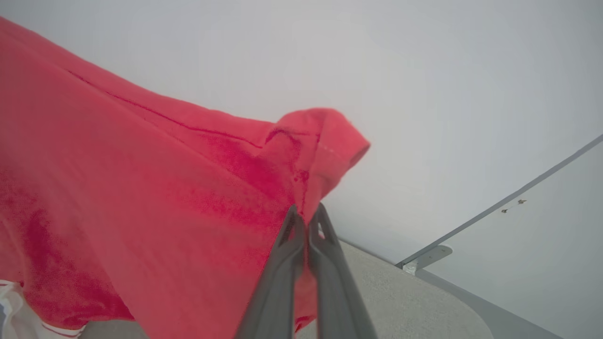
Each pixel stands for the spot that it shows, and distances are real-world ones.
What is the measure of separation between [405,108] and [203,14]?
0.334m

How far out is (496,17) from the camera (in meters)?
0.251

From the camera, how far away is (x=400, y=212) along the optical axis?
0.511 meters

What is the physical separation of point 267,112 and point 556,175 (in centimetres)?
49.0

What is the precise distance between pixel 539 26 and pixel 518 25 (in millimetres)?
21

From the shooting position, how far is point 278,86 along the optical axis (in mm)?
388

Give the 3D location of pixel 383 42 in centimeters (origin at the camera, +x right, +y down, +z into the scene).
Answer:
(10.8, -16.5, 30.1)

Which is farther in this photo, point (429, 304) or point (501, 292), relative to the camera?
point (501, 292)

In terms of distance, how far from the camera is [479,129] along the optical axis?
33.9 cm

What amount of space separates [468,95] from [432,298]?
1.105 ft

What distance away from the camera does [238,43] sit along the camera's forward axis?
0.357m

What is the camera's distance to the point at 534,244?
0.477m

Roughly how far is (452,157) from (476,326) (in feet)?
0.962

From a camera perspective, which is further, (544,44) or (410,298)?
(410,298)

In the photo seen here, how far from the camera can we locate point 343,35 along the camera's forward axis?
30.9cm

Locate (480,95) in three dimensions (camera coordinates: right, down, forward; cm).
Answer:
(24.4, -9.9, 30.8)

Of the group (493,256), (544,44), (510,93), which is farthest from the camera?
(493,256)

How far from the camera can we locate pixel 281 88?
1.269 feet

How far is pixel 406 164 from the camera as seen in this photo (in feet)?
1.374

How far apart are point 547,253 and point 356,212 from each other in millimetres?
419

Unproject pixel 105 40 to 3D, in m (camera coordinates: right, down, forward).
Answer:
(-0.367, -0.243, 0.424)

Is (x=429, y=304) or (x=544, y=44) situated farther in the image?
(x=429, y=304)

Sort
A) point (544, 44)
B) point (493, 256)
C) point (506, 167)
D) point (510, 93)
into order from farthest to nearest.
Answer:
1. point (493, 256)
2. point (506, 167)
3. point (510, 93)
4. point (544, 44)
